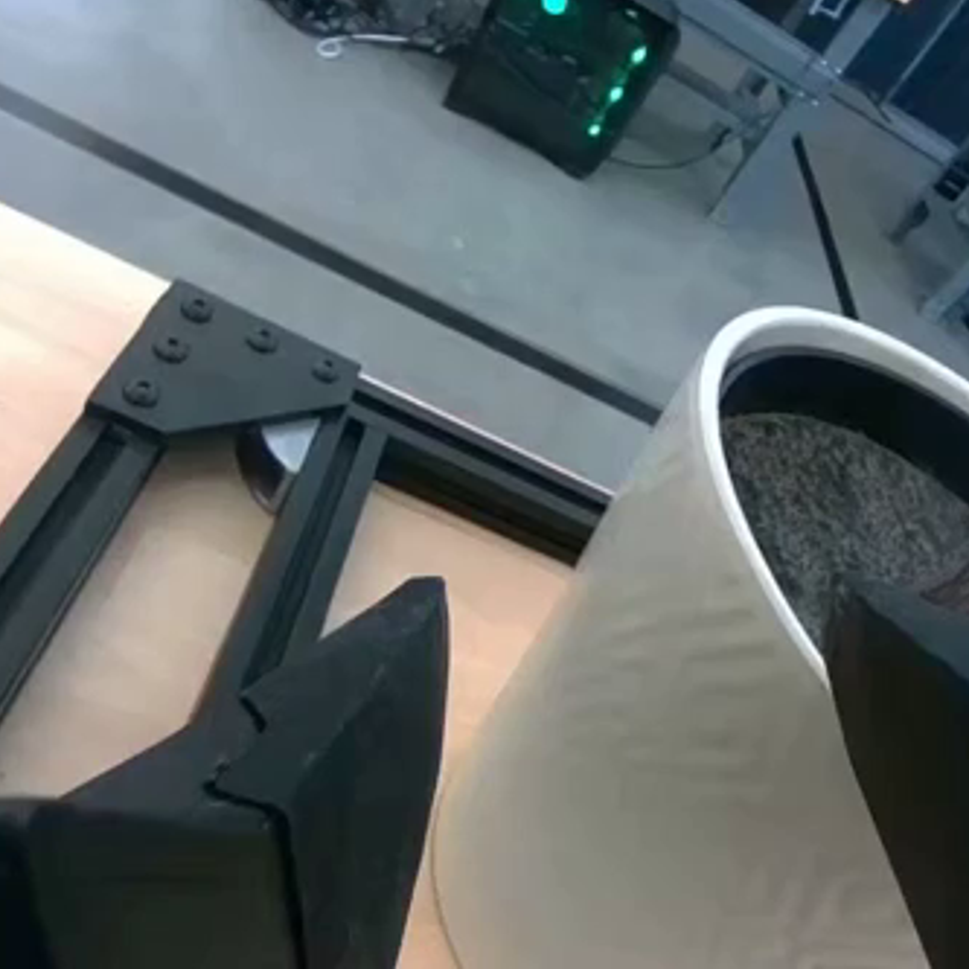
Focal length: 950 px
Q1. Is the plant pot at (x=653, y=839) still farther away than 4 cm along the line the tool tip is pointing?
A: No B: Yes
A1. A

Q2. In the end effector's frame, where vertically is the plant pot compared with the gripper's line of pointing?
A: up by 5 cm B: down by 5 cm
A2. B

